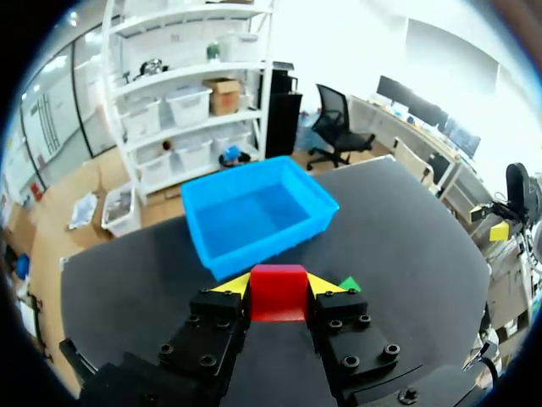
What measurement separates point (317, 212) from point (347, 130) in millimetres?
1272

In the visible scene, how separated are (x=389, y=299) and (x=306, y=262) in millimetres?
177

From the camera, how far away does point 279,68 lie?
1281mm

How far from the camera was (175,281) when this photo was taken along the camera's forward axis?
234 millimetres

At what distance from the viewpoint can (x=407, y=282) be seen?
26.9 cm

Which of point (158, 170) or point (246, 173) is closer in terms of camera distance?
point (246, 173)

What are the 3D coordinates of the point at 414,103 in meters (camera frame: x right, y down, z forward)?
(2.073, -1.595, 1.777)

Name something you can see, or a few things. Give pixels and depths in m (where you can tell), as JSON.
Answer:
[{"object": "blue plastic box", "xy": [263, 253]}, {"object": "green cube", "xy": [349, 285]}, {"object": "red cube", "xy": [278, 293], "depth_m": 0.096}]

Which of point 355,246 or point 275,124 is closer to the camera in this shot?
point 355,246

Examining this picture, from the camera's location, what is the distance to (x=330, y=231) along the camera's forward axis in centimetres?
34.4

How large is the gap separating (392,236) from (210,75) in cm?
169.1

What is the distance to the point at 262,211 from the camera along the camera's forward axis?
354mm

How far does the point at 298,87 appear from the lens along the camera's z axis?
171.8 centimetres

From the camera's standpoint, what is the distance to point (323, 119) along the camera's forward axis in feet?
5.11

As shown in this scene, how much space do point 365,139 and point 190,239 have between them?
1572 mm

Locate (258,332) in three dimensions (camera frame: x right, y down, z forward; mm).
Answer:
(-28, 174, 204)

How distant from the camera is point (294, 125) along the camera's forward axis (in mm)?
1623

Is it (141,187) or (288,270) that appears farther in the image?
(141,187)
